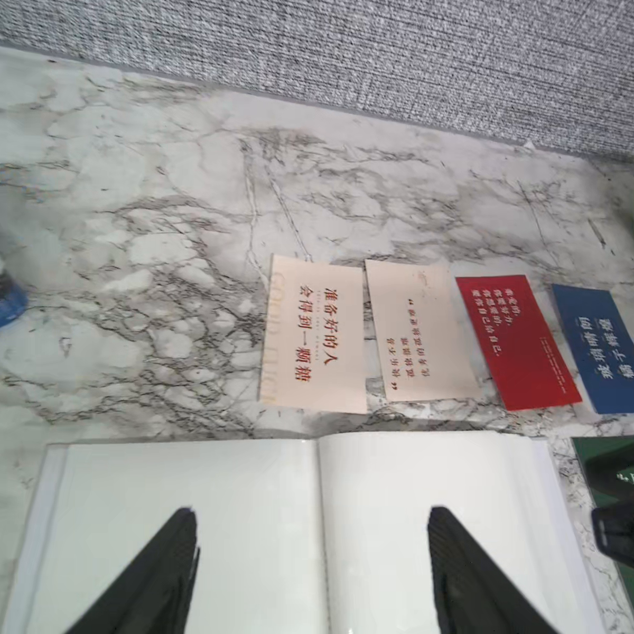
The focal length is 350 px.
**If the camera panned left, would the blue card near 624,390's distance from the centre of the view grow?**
yes

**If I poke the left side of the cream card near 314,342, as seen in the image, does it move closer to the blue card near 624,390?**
yes

